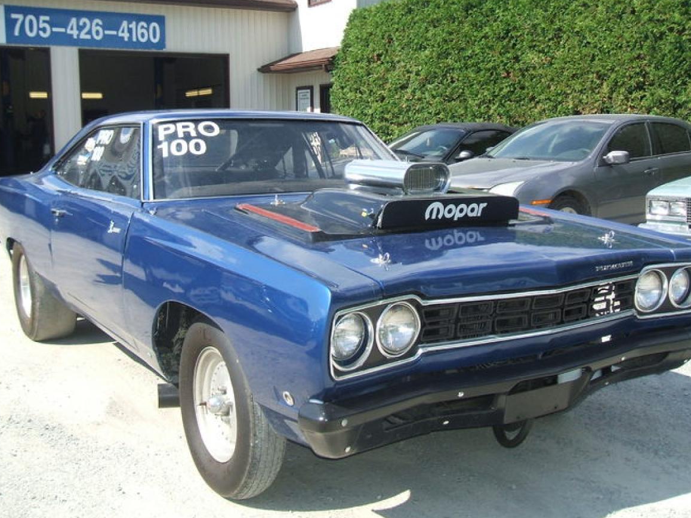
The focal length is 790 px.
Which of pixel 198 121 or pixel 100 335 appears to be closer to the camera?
pixel 198 121

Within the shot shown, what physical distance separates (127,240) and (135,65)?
97.5 ft

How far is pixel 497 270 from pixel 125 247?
177 centimetres

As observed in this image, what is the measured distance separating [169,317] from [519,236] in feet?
5.08

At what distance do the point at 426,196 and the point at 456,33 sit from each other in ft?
38.3

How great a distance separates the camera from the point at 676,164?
864 centimetres

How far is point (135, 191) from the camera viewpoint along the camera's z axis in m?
3.90

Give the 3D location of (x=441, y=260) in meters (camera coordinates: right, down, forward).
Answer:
(0.35, 0.01, 2.85)

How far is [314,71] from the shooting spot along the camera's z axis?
2055 cm

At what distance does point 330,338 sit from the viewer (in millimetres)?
2502

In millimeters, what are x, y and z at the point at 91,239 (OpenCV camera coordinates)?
(-1292, -99, 4033)

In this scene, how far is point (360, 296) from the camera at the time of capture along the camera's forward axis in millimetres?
2534

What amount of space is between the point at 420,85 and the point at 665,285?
12612 millimetres

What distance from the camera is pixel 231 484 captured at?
306 centimetres

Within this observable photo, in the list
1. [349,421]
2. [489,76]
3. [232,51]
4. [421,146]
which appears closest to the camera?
[349,421]

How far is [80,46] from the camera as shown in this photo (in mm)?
18961

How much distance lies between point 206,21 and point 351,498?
62.3 feet

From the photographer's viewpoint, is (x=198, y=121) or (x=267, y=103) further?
(x=267, y=103)

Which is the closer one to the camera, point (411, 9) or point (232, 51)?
point (411, 9)

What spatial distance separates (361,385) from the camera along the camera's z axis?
8.50 ft

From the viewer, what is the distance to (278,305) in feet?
8.67

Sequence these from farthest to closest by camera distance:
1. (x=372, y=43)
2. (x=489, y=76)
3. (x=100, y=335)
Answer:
(x=372, y=43) > (x=489, y=76) > (x=100, y=335)

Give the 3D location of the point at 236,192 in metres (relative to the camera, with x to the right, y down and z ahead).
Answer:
(-0.55, -0.33, 3.97)
